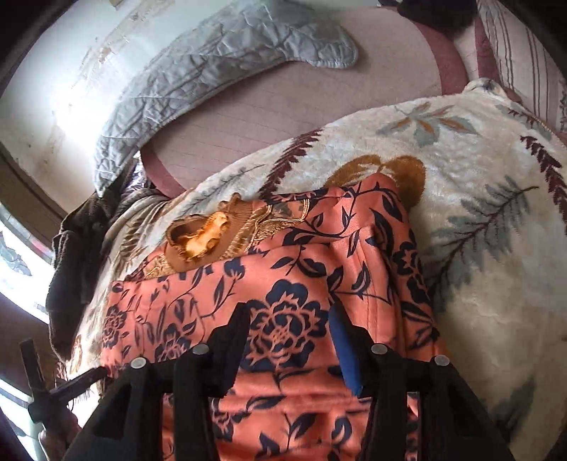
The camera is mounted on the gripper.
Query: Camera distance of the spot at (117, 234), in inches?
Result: Roughly 17.9 inches from the viewpoint.
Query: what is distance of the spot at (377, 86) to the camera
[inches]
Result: 11.1 inches from the camera.
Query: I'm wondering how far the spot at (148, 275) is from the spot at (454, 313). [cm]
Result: Close to 38.7 centimeters.
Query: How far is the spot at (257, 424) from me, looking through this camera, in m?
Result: It's roughly 0.121 meters from the lens.
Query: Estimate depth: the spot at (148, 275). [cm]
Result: Maybe 29.6 centimeters.
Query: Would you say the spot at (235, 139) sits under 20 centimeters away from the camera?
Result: No.
